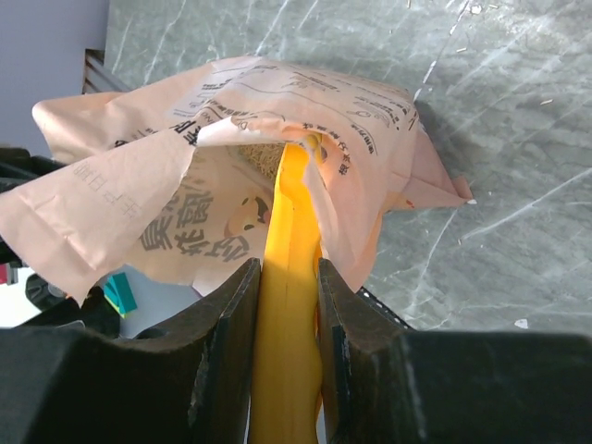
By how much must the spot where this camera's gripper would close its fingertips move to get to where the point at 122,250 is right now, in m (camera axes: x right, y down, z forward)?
(-0.075, -0.005, 0.011)

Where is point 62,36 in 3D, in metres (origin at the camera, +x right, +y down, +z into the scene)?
(-0.381, -0.291, 0.569)

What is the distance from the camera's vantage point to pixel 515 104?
262mm

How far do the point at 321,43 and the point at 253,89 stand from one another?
7.00 inches

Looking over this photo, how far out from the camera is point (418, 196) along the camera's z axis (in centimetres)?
28.6

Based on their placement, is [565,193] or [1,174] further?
[565,193]

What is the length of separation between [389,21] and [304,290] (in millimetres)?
271

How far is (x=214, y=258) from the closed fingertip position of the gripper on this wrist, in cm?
8.7

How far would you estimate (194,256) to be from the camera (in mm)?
219

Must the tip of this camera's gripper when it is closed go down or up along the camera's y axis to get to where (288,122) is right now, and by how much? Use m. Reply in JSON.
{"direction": "up", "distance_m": 0.061}

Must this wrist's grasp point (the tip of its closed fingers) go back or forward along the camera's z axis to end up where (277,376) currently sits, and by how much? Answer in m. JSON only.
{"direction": "back", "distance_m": 0.040}

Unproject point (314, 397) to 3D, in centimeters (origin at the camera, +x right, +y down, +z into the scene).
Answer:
(0.3, 5.2, 10.7)

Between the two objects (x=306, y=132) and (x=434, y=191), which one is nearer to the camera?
(x=306, y=132)

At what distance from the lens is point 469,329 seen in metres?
0.317

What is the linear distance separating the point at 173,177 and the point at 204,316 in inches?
3.89

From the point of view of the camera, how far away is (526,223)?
27.3cm

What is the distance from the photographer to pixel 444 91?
0.289 meters

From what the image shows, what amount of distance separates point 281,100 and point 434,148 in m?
0.160

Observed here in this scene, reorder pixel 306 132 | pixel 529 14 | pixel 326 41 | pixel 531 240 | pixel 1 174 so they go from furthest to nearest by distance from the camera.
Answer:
pixel 326 41
pixel 531 240
pixel 529 14
pixel 1 174
pixel 306 132

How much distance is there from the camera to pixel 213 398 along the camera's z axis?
68 mm

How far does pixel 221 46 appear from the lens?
1.394 ft

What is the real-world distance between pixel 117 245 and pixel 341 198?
0.329ft

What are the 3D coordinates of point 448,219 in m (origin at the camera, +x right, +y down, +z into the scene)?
(0.124, 0.000, 0.309)

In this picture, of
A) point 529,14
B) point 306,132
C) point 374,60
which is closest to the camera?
point 306,132

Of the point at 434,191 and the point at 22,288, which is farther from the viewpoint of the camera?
the point at 22,288

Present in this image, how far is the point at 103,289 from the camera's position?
751 mm

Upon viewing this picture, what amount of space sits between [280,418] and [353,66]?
0.306 metres
